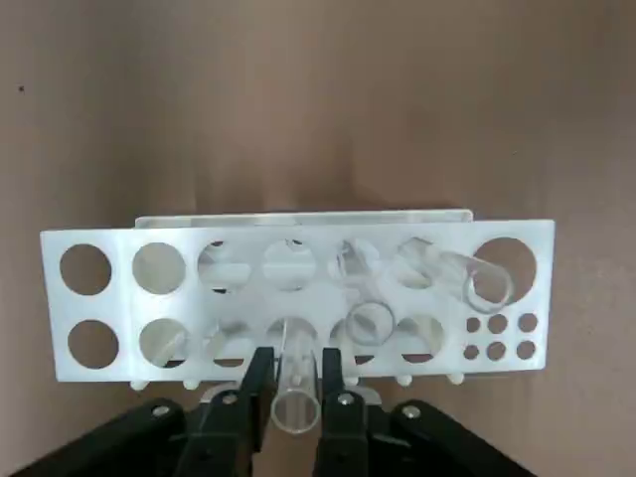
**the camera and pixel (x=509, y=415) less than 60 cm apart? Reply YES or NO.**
YES

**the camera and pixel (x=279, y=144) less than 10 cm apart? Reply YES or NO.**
NO

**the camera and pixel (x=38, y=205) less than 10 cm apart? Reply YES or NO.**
NO

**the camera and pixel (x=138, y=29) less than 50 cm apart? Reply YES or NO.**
YES

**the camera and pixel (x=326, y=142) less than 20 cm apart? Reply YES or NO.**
NO

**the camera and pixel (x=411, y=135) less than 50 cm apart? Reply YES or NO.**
YES

